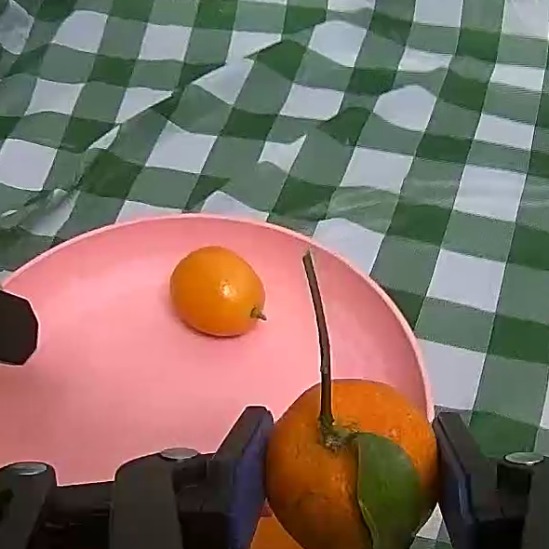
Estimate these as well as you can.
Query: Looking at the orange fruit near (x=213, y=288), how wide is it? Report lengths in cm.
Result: 4.1
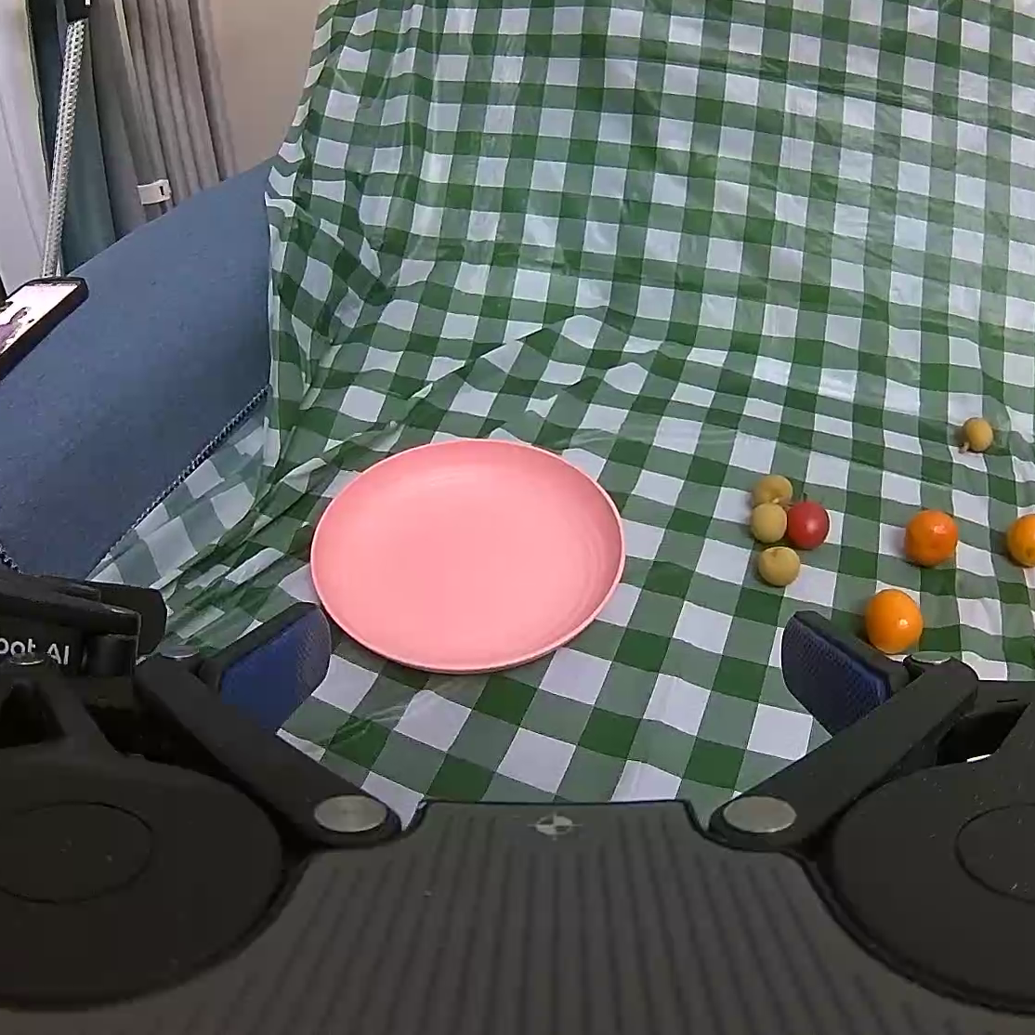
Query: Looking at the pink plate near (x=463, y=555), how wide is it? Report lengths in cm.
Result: 19.8
